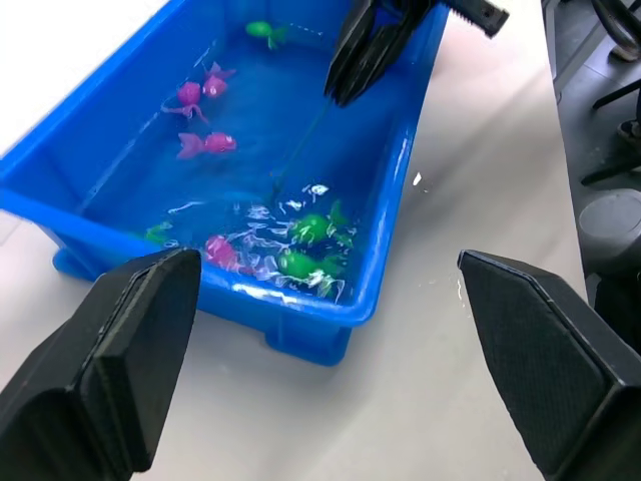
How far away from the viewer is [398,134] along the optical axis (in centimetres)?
22.0

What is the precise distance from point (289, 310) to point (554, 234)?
0.799 ft

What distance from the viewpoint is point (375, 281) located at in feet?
0.564

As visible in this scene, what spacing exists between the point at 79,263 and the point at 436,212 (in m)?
0.241

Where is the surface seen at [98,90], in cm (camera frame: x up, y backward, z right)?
(8.3, -21.4, -12.1)

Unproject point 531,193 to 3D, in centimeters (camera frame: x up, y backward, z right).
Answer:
(3.9, -32.5, 17.8)

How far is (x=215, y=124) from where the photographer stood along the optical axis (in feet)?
0.928

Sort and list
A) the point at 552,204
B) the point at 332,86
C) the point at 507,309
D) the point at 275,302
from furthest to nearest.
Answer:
1. the point at 552,204
2. the point at 332,86
3. the point at 275,302
4. the point at 507,309

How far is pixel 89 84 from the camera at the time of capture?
0.694 feet

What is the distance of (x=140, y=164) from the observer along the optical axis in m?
0.251

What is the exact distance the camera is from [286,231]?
0.238 metres

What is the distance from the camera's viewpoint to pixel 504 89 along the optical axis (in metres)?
0.400

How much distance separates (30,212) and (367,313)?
15.2cm

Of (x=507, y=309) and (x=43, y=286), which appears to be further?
(x=43, y=286)

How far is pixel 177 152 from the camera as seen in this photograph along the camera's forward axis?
0.870 feet

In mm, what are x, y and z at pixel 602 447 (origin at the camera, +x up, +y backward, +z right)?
(-31, -59, 43)

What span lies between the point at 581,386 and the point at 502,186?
0.977ft

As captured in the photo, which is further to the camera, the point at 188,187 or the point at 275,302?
the point at 188,187

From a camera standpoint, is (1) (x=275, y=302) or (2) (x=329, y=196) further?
(2) (x=329, y=196)

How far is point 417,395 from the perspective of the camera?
219mm

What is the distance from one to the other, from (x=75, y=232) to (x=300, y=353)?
0.125 meters

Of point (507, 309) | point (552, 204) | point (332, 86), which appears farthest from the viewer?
point (552, 204)

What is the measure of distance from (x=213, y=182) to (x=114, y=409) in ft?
0.683
